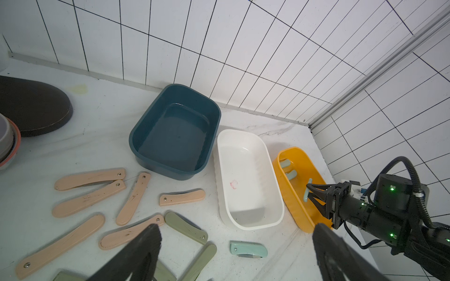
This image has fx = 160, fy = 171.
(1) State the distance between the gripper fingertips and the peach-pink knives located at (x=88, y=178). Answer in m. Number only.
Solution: 0.329
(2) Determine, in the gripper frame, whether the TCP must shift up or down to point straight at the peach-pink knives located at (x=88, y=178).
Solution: down
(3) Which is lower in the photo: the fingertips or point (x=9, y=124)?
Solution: the fingertips
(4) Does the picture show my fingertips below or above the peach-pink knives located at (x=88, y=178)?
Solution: below
